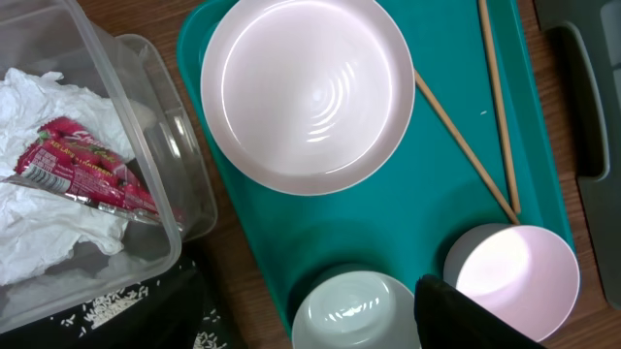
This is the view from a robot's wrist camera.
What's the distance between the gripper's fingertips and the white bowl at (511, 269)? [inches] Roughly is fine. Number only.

13

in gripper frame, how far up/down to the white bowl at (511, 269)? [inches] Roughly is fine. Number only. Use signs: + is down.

6

